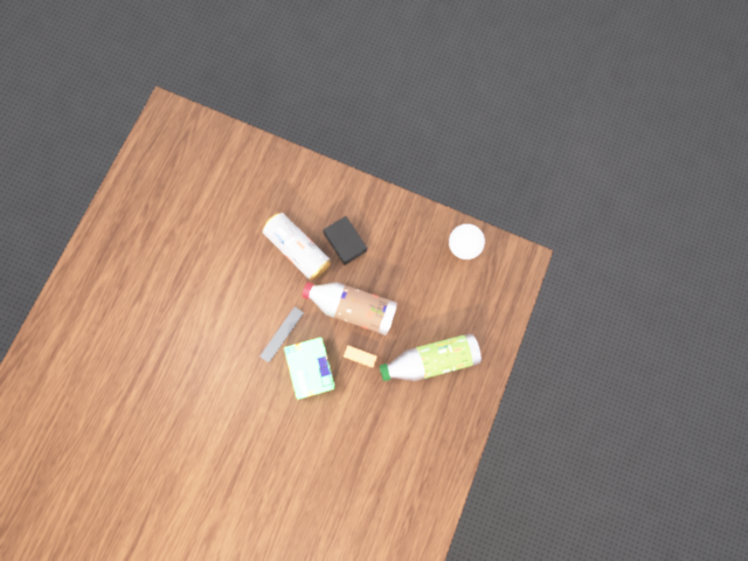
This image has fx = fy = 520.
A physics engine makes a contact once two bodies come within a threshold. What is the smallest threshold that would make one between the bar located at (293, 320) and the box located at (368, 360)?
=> 10.3 cm
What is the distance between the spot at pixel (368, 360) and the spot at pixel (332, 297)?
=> 13.4 cm
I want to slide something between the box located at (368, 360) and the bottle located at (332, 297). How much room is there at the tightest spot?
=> 4.0 cm
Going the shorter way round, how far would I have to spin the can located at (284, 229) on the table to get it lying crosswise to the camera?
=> 45°
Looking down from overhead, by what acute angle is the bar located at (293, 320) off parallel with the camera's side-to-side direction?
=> 57°
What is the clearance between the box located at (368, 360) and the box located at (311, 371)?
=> 3.0 cm
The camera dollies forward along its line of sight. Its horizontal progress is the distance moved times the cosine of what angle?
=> 79°
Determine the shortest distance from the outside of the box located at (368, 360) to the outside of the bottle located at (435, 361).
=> 1.0 cm
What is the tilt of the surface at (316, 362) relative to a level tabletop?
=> 0°
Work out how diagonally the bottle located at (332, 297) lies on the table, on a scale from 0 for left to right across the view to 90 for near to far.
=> 18°
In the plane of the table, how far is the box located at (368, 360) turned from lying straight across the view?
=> 20°
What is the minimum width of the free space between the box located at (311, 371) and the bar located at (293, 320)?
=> 1.2 cm
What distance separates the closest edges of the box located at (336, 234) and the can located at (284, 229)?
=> 2.0 cm
